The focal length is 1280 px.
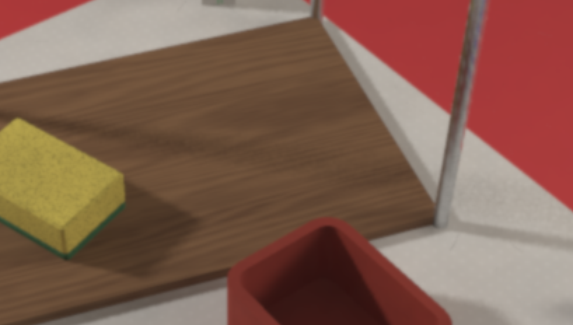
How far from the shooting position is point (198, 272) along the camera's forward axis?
0.82m

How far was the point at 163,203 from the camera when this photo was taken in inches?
33.79

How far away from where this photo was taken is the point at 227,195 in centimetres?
86.6

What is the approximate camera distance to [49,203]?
81.0 cm

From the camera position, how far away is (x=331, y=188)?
0.88m

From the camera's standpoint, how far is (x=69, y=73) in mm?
951

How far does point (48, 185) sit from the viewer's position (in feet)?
2.69

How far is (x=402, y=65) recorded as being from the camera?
90.47 inches
